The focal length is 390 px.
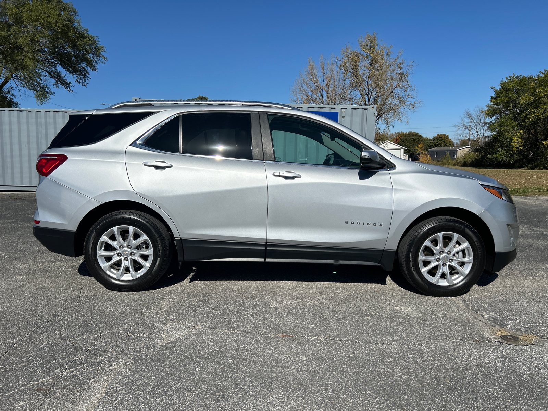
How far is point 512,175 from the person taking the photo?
26422 millimetres

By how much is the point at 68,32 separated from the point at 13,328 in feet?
96.7

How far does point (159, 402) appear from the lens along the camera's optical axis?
2219 mm

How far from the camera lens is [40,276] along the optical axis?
4.41m

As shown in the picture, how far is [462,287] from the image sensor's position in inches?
152

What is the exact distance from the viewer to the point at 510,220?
3.90 m

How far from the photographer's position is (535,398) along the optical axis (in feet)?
7.51

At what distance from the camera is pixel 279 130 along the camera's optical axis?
409cm

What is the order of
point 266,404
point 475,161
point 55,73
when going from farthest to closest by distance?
point 475,161
point 55,73
point 266,404

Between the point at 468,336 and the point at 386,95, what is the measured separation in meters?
40.0

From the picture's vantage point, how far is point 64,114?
43.9 feet

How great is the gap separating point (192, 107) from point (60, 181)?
1490mm

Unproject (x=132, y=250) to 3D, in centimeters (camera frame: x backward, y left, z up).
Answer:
(-383, 138, -44)

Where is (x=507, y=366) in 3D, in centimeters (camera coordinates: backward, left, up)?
(-265, -158, -109)

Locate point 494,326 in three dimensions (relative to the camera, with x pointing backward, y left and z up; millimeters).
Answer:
(-3275, -1843, -1011)

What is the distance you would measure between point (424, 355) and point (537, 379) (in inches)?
26.7

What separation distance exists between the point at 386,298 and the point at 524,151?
145ft

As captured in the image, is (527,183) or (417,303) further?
(527,183)

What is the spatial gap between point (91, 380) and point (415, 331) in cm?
239

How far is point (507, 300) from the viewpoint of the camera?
387 centimetres

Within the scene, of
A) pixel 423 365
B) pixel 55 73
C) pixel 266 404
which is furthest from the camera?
pixel 55 73

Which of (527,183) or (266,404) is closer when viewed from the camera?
(266,404)
